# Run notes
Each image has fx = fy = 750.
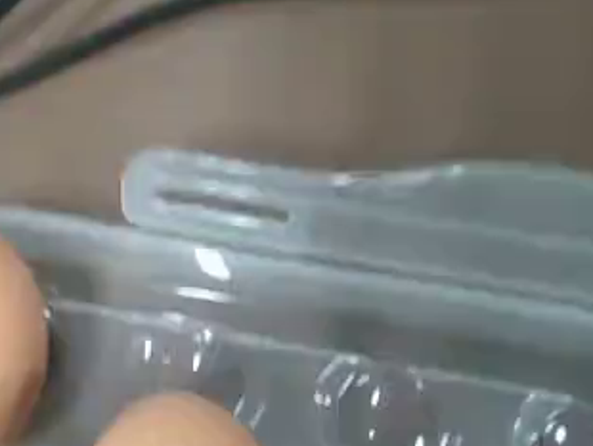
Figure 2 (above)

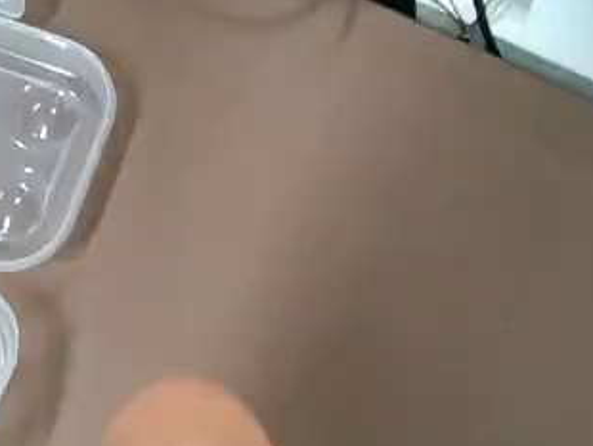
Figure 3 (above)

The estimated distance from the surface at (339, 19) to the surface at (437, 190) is 9.6 cm.
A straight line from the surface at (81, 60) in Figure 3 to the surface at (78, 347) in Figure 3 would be 13.4 cm long.
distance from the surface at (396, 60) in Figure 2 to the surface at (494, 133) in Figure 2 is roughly 3.4 cm
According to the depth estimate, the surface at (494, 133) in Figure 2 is 21.0 cm from the camera.
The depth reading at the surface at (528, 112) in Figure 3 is 38.3 cm.
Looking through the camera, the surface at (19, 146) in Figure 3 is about 33.8 cm away.
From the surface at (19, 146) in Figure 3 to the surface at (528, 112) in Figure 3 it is 24.7 cm.
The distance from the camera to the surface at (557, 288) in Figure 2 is 19.1 cm.
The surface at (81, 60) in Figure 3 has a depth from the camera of 34.7 cm.
